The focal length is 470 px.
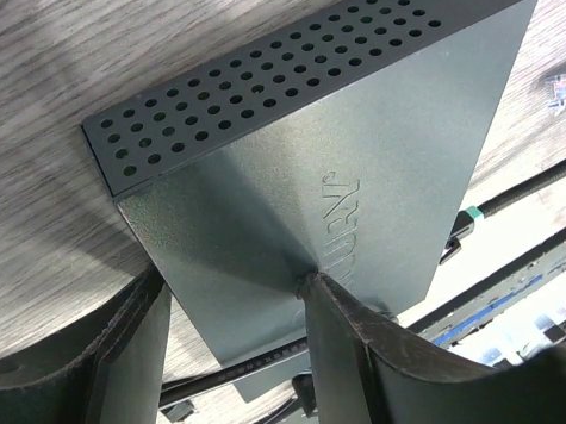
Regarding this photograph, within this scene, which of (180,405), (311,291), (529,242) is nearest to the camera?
(311,291)

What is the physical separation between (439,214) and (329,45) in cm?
8.4

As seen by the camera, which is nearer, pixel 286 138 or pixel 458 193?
pixel 286 138

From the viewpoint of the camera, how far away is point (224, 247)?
0.374 ft

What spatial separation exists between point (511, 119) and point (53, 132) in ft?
0.58

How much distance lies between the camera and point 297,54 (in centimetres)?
10.0

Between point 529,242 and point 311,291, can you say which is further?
point 529,242

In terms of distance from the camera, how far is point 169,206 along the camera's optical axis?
0.310ft

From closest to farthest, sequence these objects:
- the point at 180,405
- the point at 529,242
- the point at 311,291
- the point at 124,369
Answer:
the point at 124,369
the point at 311,291
the point at 180,405
the point at 529,242

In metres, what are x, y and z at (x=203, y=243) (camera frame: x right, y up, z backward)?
(-0.019, -0.007, -0.109)

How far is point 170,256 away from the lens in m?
0.11

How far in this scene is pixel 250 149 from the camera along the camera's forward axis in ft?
0.31

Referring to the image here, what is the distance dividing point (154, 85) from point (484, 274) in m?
0.33

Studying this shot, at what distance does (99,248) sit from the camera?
0.409ft

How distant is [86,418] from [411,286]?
0.16m

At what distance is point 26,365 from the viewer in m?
0.07

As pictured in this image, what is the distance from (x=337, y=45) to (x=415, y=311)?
0.28 metres

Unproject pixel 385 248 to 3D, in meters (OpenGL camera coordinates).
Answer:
(0.034, -0.012, -0.160)

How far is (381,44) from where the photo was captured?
0.325 ft

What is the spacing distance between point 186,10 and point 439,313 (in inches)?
14.19

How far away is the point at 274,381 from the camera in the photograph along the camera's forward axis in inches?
7.79

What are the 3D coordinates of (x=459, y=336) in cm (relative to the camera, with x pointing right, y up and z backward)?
(17.7, -12.5, -48.3)

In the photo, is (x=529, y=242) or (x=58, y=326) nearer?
(x=58, y=326)
